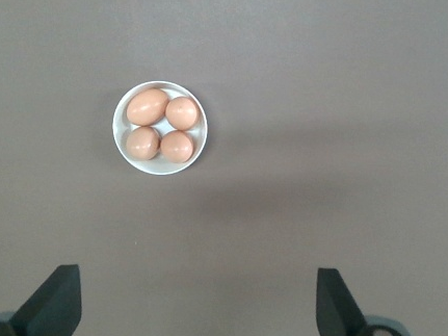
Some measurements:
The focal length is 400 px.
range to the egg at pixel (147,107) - 50.7 cm
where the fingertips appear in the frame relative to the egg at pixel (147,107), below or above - below
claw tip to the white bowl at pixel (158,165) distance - 36.4 cm
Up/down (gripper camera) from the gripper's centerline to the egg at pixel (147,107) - up
